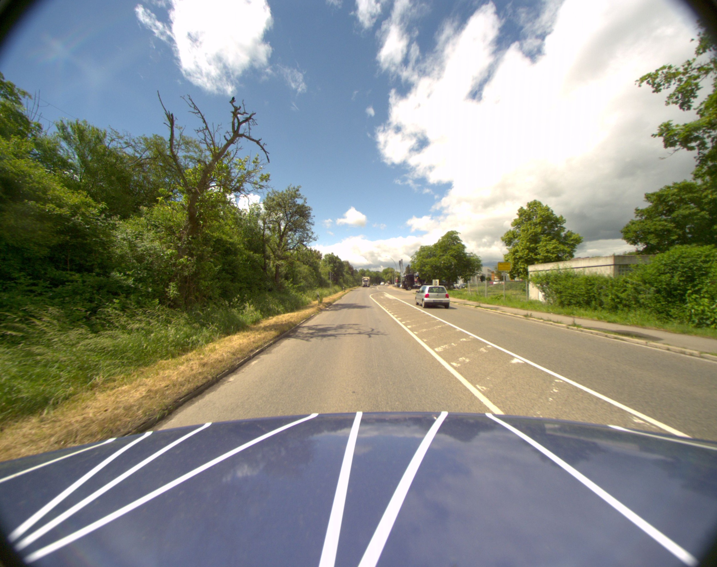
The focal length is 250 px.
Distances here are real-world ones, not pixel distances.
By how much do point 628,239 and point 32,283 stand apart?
138ft

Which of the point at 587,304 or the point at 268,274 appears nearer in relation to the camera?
the point at 587,304

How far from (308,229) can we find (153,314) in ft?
47.1

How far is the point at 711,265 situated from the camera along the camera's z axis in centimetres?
833

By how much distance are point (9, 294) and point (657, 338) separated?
17.2m

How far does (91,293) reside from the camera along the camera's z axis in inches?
251

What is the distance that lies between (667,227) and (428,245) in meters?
30.4

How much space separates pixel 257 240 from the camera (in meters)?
18.1

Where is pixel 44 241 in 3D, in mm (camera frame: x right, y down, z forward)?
(-7400, -1045, 5902)

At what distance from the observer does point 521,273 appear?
1313 inches

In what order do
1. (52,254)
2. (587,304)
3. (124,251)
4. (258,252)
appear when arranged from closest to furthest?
(52,254)
(124,251)
(587,304)
(258,252)

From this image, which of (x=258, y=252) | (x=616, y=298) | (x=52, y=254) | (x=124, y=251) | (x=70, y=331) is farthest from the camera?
(x=258, y=252)

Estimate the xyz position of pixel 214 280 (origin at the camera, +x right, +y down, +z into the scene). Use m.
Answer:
(-6.50, -0.28, 11.23)

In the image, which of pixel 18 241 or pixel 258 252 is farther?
pixel 258 252

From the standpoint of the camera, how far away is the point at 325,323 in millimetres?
11068

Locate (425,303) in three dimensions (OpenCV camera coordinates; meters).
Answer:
(3.89, 0.98, 14.92)

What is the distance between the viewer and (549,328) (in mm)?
9489

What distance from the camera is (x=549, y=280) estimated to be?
1490 cm

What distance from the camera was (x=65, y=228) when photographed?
258 inches

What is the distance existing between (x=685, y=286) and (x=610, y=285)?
280 centimetres

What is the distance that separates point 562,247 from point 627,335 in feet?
84.0

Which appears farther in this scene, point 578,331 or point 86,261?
point 578,331

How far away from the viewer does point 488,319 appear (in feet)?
38.9
